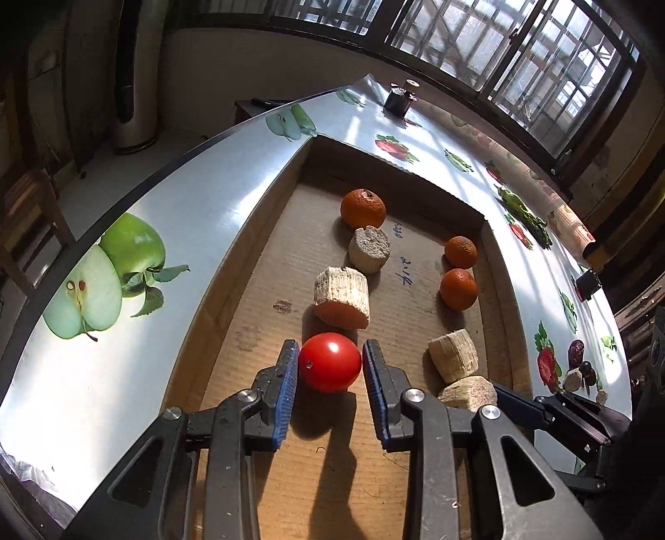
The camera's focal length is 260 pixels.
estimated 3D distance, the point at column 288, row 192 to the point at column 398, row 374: 16 centimetres
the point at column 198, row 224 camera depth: 15 centimetres
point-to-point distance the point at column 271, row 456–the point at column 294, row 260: 12 centimetres
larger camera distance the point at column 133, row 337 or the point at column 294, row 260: the point at column 294, row 260
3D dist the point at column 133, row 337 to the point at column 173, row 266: 5 centimetres
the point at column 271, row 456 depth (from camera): 10 centimetres
